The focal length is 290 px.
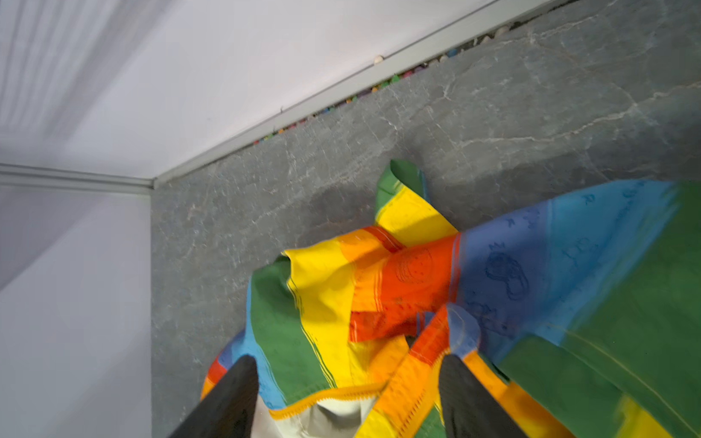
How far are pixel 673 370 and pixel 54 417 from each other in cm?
88.2

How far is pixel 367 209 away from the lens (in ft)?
0.983

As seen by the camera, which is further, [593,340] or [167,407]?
[167,407]

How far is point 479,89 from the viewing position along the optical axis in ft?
0.771

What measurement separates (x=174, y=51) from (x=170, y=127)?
0.626 feet

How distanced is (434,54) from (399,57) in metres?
0.040

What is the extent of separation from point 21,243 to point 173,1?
619 mm

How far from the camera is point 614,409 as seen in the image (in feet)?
0.365

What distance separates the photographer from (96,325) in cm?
62.1

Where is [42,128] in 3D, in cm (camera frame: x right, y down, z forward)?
(-44.6, -12.3, 40.6)

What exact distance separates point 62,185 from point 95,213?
77 millimetres

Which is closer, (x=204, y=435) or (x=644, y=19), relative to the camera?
(x=204, y=435)

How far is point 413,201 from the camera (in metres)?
0.239

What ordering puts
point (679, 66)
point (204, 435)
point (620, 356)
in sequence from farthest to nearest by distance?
point (679, 66), point (620, 356), point (204, 435)

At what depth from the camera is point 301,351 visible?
0.243 m

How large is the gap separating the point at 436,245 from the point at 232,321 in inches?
14.23

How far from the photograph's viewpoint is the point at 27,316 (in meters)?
0.546

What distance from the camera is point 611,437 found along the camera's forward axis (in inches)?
4.25

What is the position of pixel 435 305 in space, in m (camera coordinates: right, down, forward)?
(0.063, 0.060, 0.216)

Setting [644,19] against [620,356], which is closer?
[620,356]

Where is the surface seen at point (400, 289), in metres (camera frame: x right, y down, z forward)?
(0.038, 0.050, 0.223)

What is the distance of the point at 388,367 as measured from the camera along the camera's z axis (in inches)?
8.83

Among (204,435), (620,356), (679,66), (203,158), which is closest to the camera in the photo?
(204,435)
